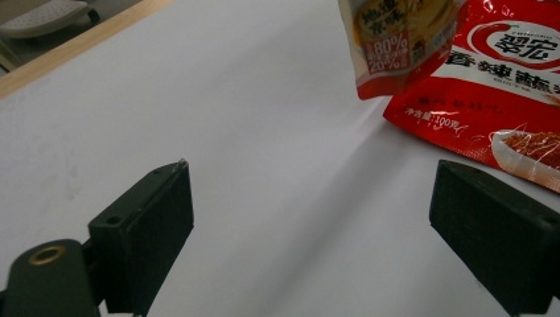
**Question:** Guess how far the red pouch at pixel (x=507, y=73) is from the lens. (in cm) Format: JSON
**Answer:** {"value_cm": 23.6}

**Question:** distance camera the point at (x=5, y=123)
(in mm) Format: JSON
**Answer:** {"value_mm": 287}

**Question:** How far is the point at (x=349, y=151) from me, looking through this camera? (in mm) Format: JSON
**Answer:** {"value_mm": 224}

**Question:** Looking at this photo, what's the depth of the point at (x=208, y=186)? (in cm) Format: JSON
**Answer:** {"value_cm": 22.1}

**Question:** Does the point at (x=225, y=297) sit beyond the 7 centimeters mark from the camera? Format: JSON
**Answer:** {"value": true}

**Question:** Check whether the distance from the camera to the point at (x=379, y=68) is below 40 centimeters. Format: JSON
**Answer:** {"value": true}

